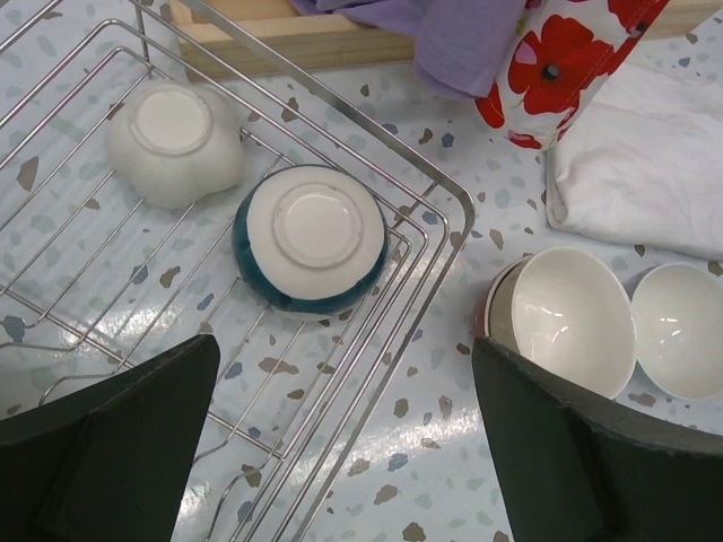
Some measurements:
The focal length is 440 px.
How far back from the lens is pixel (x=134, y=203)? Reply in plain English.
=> Around 34 centimeters.
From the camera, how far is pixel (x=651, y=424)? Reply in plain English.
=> The camera is 8 centimeters from pixel (x=651, y=424).
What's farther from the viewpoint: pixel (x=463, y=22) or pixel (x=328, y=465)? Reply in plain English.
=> Pixel (x=328, y=465) is the more distant one.
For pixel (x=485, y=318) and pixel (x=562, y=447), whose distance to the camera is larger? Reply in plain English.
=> pixel (x=485, y=318)
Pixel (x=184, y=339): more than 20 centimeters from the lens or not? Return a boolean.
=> true
